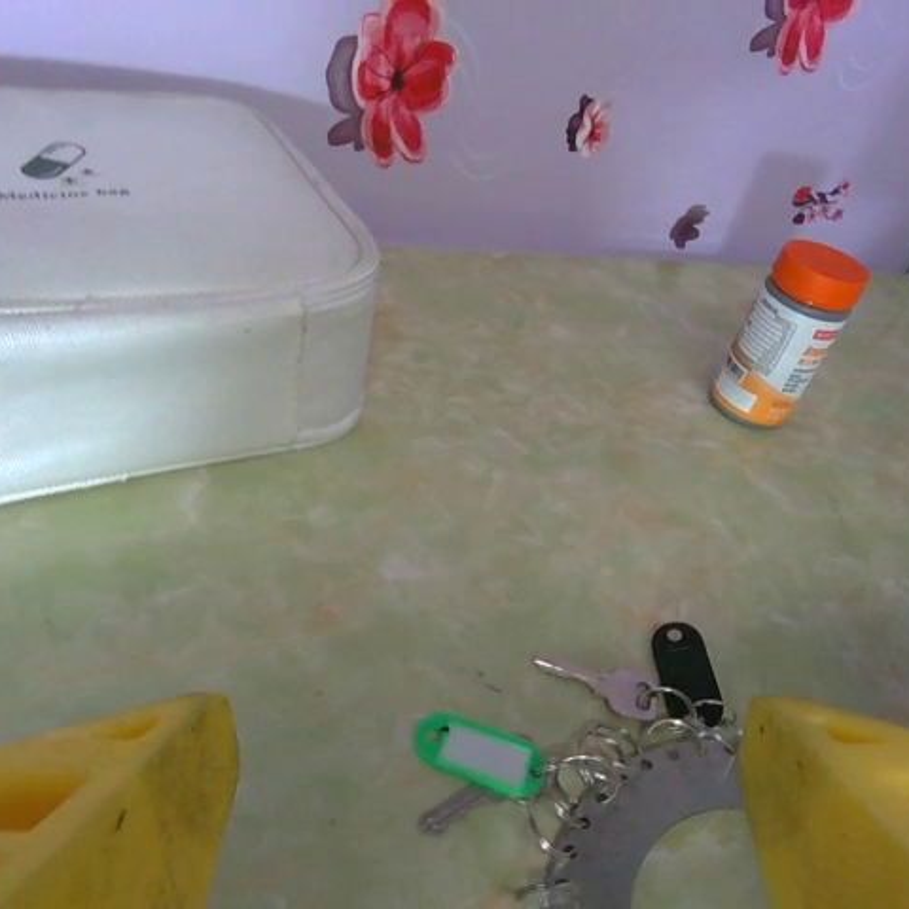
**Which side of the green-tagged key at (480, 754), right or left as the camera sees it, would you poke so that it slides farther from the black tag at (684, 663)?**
right

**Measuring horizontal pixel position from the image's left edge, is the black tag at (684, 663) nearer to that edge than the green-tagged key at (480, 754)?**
no

